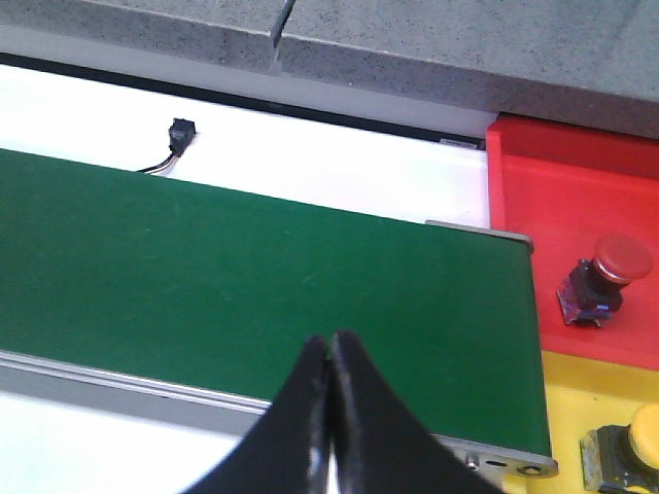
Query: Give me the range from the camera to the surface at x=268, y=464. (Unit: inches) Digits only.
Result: 2.6
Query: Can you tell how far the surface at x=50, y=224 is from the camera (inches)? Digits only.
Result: 13.4
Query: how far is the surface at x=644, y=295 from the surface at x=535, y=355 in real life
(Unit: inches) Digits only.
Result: 7.2
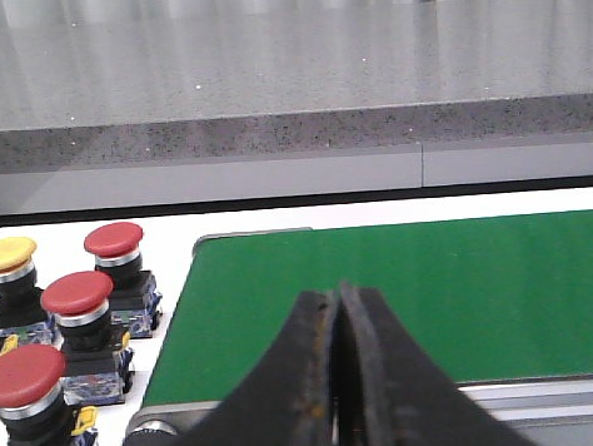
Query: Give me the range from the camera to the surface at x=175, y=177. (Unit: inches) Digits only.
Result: 23.7
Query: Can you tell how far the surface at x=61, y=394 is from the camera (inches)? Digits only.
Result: 12.5
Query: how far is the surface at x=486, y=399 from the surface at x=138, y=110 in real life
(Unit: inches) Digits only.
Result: 17.6
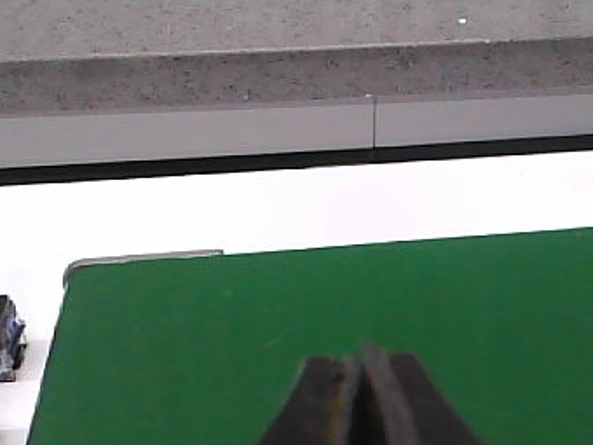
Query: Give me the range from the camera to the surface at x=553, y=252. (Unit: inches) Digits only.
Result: 16.9
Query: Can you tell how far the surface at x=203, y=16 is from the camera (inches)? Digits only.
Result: 24.2
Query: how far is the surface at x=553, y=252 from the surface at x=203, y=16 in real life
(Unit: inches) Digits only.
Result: 12.4
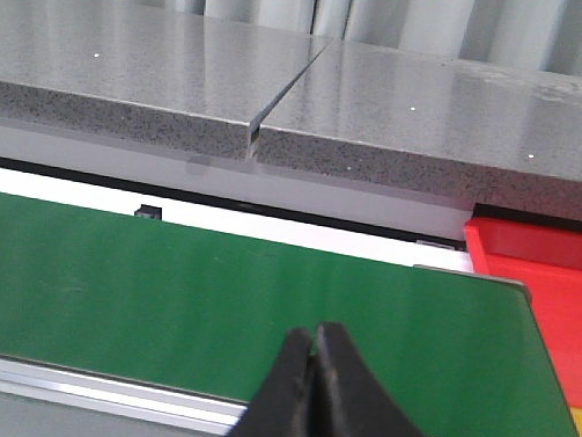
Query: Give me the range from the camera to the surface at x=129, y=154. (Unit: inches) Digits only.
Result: 23.0
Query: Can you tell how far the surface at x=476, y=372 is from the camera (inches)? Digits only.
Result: 11.6
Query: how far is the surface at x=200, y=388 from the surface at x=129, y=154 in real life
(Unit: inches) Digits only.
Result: 14.6
